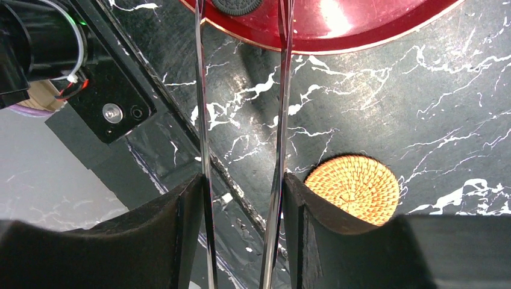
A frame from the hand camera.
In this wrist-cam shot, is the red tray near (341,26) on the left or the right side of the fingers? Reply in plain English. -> To bring the tool in line with the red tray, nudge it right.
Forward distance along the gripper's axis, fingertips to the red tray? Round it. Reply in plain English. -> The forward offset of the red tray from the gripper's fingertips along the approach axis is 5 in.
